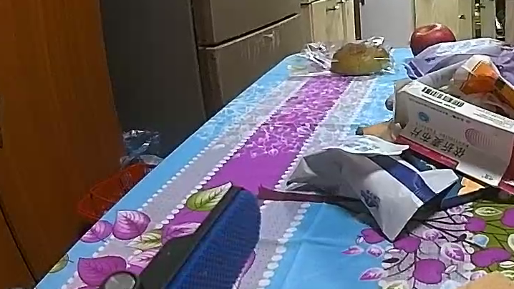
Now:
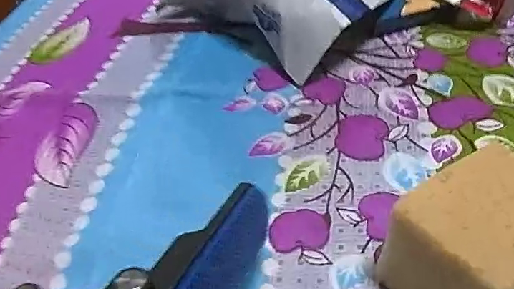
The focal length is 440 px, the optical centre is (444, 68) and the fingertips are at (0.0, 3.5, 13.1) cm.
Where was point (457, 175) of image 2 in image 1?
[473, 287]
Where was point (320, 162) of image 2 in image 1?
[403, 284]
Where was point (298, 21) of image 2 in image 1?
[390, 202]
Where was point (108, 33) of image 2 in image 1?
[249, 196]
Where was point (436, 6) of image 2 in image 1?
[482, 188]
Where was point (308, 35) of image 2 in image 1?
[396, 211]
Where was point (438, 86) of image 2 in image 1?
[478, 242]
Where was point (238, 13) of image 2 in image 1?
[348, 192]
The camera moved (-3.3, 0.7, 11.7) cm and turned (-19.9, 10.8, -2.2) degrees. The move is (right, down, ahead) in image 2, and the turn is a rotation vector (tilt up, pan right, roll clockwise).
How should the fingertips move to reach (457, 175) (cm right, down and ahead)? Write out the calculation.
In image 1: (473, 287)
Lens distortion: large, but it mostly cancels out here
Corrected for the turn = (473, 287) rotated by (19.9, -10.8, 2.2) degrees = (385, 118)
Disparity in x = 385 - 457 = -72 px
Pixels from centre = 385 - 444 = -59 px
Depth = (focal length * move right - pixels from centre * move ahead) / disparity = (440 * (-3.3) - (-59) * 11.7) / (-72) = (-1452 - (-690.3)) / (-72) = -761.7 / (-72) = 10.6 cm
Right of the camera = (x - centre x) * depth / focal length = (457 - 444) * 10.6 / 440 = 0.3 cm
Down from the camera = (y - centre y) * depth / focal length = (175 - 68) * 10.6 / 440 = 2.6 cm
From the fingertips = (right, down, depth) - fingertips = (0.3, 2.6, 10.6) - (0.0, 3.5, 13.1) = (0.3, -0.9, -2.5) cm
Would closing now pinch that exact spot? maybe
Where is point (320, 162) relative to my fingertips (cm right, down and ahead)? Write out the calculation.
In image 1: (403, 284)
Lens distortion: too large to triangulate
Depth ~ 15.2 cm
Right of the camera ~ -4.5 cm
Down from the camera ~ 3.4 cm
From the fingertips = (right, down, depth) - fingertips = (-4.5, 3.4, 15.2) - (0.0, 3.5, 13.1) = (-4.5, -0.1, 2.1) cm
Would closing now pinch that exact spot? no
